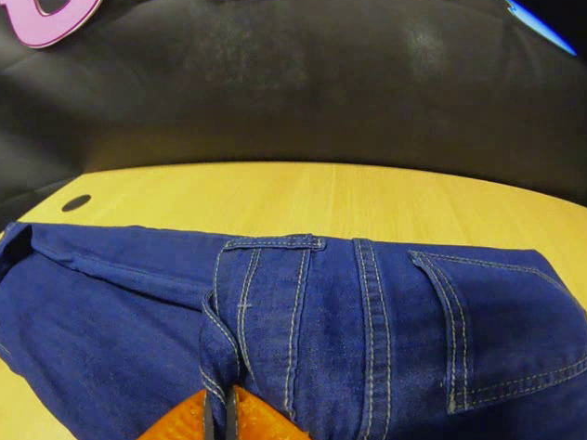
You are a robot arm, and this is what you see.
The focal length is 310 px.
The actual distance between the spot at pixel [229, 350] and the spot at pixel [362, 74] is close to 36.2 cm.
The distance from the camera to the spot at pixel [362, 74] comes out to 32.4 cm.
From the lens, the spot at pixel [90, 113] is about 37.8 cm away.
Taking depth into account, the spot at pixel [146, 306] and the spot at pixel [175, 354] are 5.2 cm apart.
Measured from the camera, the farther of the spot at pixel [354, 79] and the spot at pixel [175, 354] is the spot at pixel [354, 79].
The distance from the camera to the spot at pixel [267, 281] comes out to 15.9 cm.
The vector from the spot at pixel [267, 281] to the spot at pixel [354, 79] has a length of 30.9 cm.
